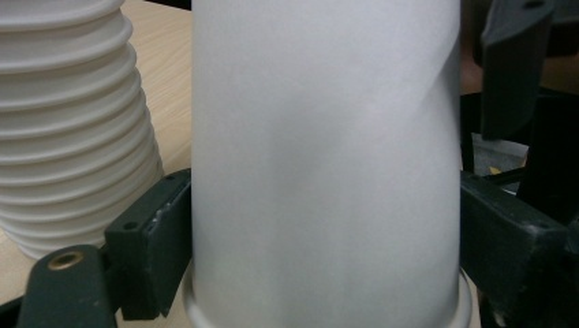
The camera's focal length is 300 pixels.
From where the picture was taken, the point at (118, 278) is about 7 centimeters away.
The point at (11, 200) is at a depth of 13 centimeters.
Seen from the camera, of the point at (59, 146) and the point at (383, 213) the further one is the point at (59, 146).
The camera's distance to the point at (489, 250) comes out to 7 centimeters.
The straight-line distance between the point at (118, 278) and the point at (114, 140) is 9 centimeters.
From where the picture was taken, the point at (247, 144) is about 6 centimeters away.
